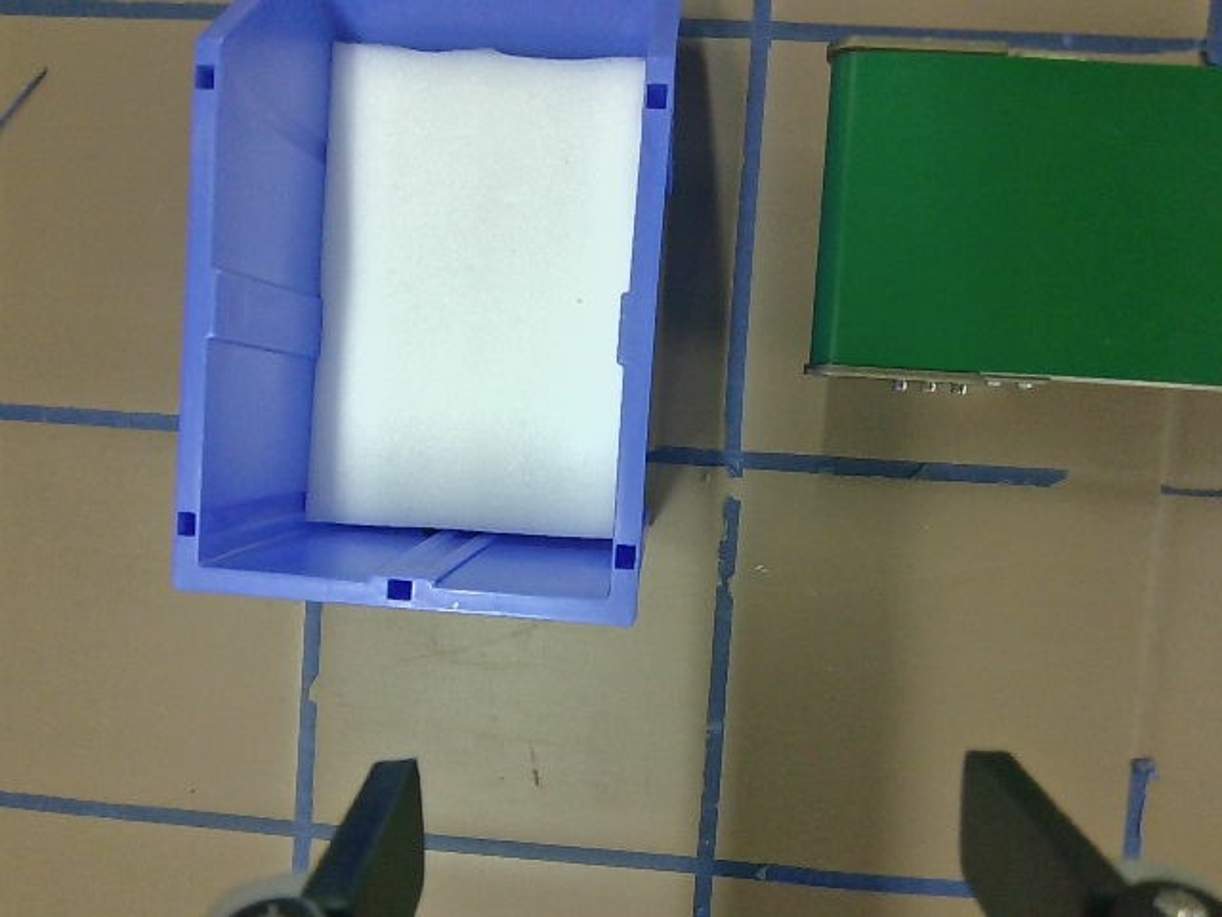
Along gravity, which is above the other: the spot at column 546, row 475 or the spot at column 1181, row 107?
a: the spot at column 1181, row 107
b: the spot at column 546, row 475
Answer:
a
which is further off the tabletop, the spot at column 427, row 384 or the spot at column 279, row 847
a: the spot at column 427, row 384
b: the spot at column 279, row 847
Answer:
a
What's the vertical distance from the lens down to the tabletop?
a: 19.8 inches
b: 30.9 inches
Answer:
a
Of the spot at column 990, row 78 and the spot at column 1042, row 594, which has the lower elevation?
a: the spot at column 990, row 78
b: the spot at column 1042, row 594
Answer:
b
